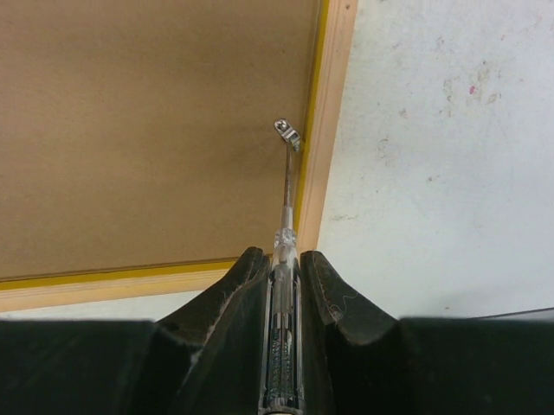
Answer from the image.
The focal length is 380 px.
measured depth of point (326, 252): 27.7 cm
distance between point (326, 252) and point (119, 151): 15.7 cm
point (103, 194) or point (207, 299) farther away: point (103, 194)
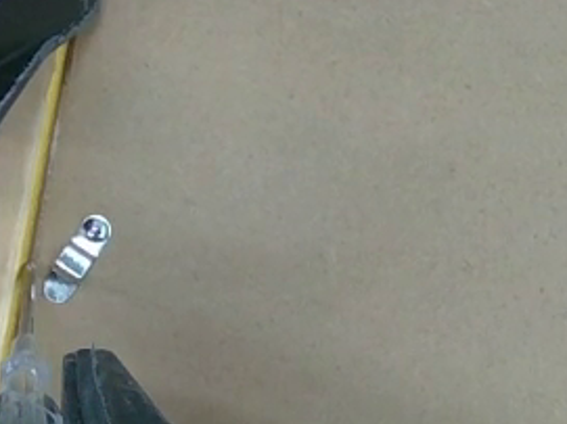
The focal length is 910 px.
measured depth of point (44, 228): 22.5 cm
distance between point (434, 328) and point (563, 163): 4.9 cm
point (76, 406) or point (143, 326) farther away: point (143, 326)
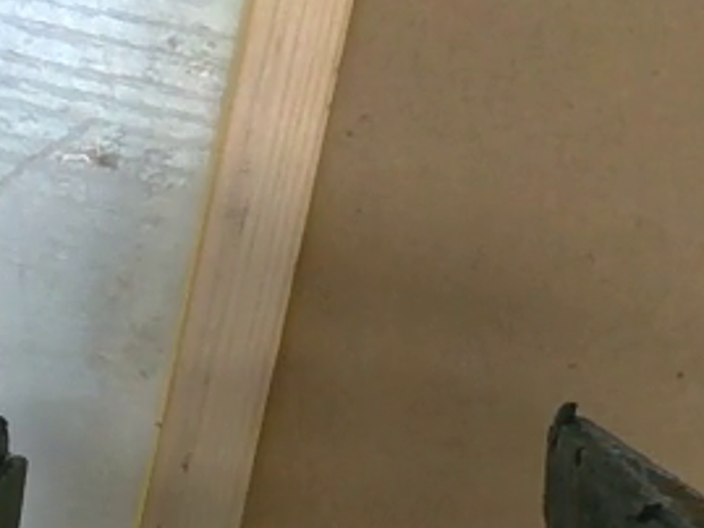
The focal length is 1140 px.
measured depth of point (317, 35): 18.7 cm
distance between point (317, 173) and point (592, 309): 5.2 cm
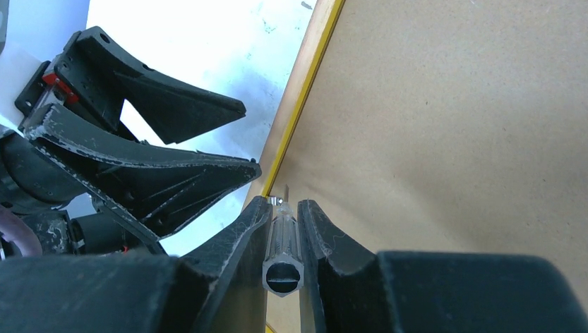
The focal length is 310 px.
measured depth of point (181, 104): 24.0 cm
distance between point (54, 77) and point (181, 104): 8.3 cm
